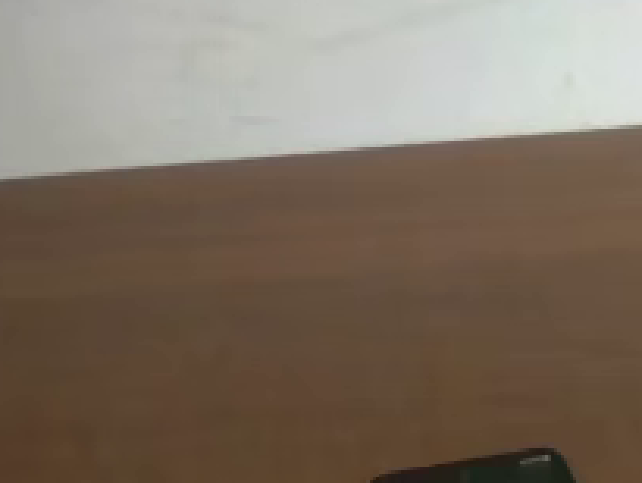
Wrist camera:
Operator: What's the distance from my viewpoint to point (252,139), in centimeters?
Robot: 62.5 centimeters.
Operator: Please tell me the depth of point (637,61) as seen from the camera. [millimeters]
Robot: 599 millimeters.
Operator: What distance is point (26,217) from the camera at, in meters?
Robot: 0.582 meters.
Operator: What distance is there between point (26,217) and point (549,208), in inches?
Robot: 11.4 inches.
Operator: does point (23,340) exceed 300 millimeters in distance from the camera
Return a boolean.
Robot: True
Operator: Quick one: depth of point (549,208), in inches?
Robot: 20.8 inches.
